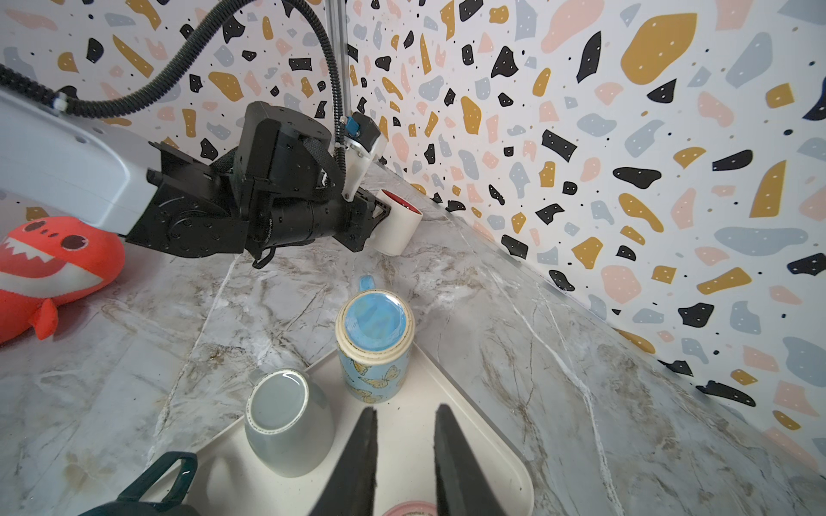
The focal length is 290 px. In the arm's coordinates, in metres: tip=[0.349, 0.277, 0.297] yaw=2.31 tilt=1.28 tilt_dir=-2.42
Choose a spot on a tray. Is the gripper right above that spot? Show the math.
Tray: at (492, 450)
Where the gripper would land: below the picture
Error right in the picture ≈ 0.122 m
Error up in the picture ≈ 0.066 m
Picture right, in the arm's axes = (cos(yaw), sin(yaw)) = (cos(2.31), sin(2.31)) = (-0.674, 0.739)
Picture up, in the arm's axes = (-sin(yaw), cos(yaw)) = (-0.739, -0.674)
Move = error right * picture right + error up * picture up = 0.122 * (-0.674, 0.739) + 0.066 * (-0.739, -0.674) = (-0.131, 0.046) m
Target = tip + move = (0.349, 0.277) + (-0.131, 0.046) = (0.218, 0.323) m
Distance to move = sqrt((-0.131)^2 + 0.046^2) = 0.139 m
Lined up (within 0.02 m)? 0.139 >= 0.02, so no
